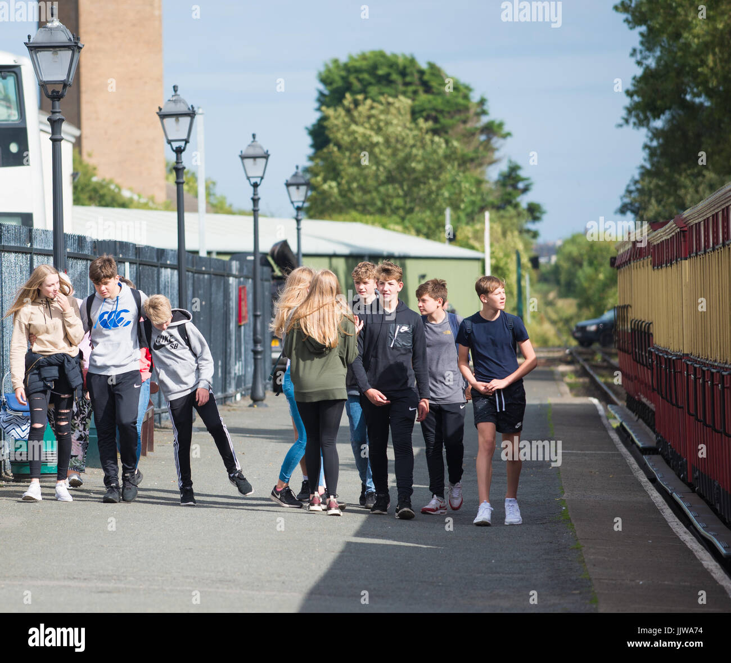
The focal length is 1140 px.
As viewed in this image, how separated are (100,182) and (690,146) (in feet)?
106

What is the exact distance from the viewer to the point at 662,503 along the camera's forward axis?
903 centimetres

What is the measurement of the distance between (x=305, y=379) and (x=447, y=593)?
8.27ft

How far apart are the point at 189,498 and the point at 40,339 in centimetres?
169

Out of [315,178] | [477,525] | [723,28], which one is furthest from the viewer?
[315,178]

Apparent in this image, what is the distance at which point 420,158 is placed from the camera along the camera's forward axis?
69125 mm

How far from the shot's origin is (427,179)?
231 ft

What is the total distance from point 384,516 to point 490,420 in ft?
3.58

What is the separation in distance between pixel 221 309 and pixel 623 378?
6.57 metres

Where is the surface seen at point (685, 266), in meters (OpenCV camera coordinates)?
(2.80, -0.57, 10.00)

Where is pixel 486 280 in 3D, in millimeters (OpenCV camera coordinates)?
(863, -363, 8148)

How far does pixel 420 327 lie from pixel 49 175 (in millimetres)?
12476

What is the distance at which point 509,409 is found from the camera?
8.17 metres

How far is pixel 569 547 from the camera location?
7.20 meters

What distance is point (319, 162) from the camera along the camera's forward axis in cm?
7556

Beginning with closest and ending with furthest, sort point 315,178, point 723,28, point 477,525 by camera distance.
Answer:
1. point 477,525
2. point 723,28
3. point 315,178

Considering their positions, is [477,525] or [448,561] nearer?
[448,561]

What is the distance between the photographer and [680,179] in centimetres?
3728

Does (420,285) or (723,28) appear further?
(723,28)

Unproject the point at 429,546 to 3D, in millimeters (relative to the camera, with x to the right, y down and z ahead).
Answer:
(407, 1368, 7293)

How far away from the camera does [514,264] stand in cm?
7238

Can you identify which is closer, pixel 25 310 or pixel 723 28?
pixel 25 310
